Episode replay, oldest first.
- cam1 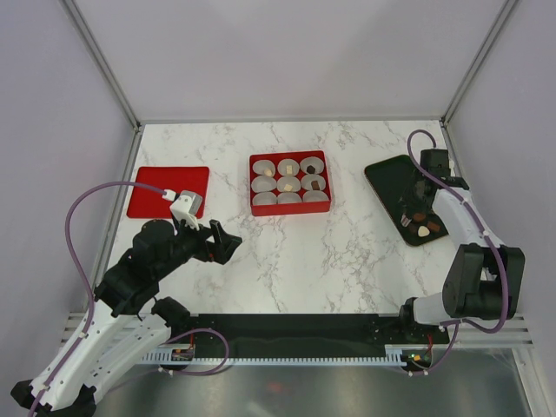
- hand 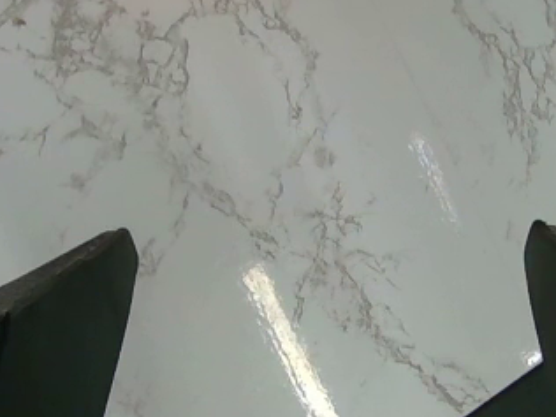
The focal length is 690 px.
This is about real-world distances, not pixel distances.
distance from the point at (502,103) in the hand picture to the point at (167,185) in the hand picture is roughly 22.5 centimeters
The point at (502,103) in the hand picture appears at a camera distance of 44.1 centimeters.
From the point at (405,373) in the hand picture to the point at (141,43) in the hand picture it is 23.4 centimeters.
